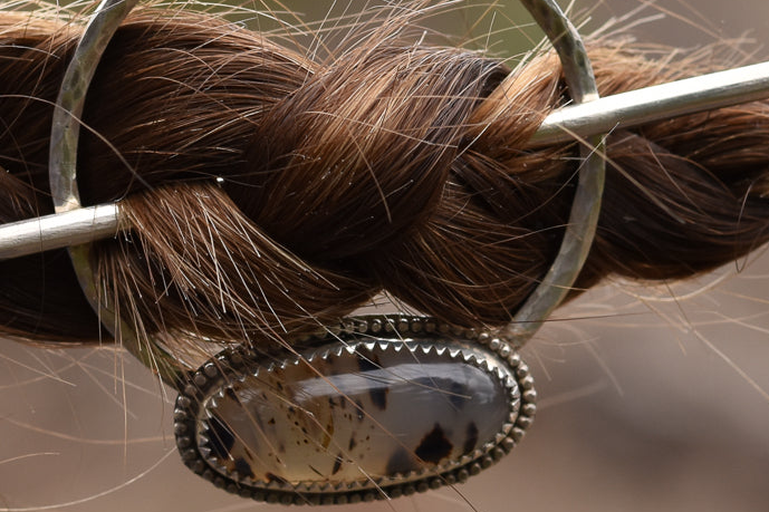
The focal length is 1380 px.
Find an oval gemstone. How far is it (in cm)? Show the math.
Pixel: (358, 414)
Edges: (198, 436), (519, 394)
Span in pixels = √((519 − 198)² + (436 − 394)²) = 324 px
Physical span ≈ 2.8 cm
Depth = focal length × physical span ÷ span in pixels = 1380 × 2.8 ÷ 324 = 11.9 cm
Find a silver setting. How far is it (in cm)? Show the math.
Pixel: (328, 349)
Edges: (174, 433), (532, 383)
Span in pixels = √((532 − 174)² + (433 − 383)²) = 361 px
Physical span ≈ 3.1 cm
Depth = focal length × physical span ÷ span in pixels = 1380 × 3.1 ÷ 361 = 11.9 cm
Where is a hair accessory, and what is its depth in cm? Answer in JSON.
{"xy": [349, 364], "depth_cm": 11.7}
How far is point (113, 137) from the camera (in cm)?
11.7
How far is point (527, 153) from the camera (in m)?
0.120
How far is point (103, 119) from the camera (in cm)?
11.7
